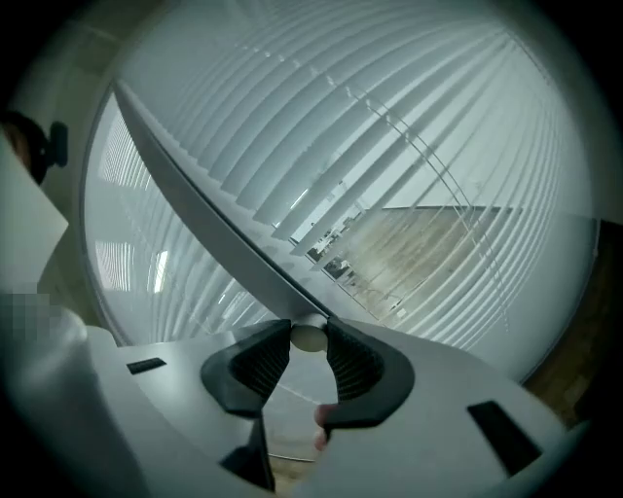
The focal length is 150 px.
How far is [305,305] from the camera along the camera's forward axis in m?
0.110

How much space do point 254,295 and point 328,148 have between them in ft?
0.437

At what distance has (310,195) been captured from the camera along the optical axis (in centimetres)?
11.7

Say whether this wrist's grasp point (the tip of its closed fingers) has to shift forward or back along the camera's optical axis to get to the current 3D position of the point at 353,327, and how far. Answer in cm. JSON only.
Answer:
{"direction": "back", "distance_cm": 2.4}

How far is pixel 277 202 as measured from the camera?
0.122 meters

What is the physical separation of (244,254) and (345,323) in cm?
8.9

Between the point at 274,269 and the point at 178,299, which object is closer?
the point at 274,269

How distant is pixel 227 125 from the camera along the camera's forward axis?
108 mm

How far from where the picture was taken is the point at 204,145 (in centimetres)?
11.3

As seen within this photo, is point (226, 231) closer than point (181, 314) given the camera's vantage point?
Yes

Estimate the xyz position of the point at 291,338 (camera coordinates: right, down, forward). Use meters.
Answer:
(-0.014, 0.069, 0.099)

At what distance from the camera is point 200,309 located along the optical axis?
0.179 meters

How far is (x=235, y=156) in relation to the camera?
4.49 inches

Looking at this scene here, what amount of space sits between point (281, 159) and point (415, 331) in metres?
0.234

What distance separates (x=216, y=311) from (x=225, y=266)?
10.7cm

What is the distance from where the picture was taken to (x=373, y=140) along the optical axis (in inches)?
3.85

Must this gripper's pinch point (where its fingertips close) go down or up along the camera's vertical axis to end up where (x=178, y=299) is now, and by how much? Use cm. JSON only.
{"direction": "down", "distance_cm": 3.3}

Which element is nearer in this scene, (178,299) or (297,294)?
(297,294)

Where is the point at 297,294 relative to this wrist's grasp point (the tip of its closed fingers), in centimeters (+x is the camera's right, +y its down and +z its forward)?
(-0.3, -1.7, 0.2)

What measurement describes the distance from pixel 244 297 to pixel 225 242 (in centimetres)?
7.5

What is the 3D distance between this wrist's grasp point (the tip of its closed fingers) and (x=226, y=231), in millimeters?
88

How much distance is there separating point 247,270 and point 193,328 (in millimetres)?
219

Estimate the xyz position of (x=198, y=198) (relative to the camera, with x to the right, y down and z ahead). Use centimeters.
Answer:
(-9.7, -4.1, 10.5)

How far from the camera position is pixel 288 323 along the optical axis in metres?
0.098

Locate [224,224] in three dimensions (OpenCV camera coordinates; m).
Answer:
(-0.068, -0.018, 0.106)
